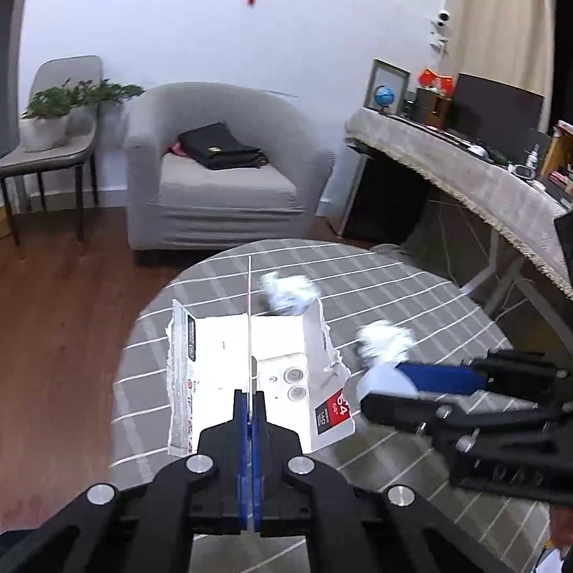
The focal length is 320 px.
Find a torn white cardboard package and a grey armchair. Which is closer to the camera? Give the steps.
Torn white cardboard package: at (293, 362), depth ~ 13.8 cm
Grey armchair: at (182, 205), depth ~ 99.5 cm
Comparison: 13.8 < 99.5
Closer: torn white cardboard package
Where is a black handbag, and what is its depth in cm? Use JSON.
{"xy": [211, 146], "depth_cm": 113.8}
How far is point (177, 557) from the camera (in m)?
0.050
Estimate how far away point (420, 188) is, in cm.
145.1
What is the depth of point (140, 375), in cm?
24.0
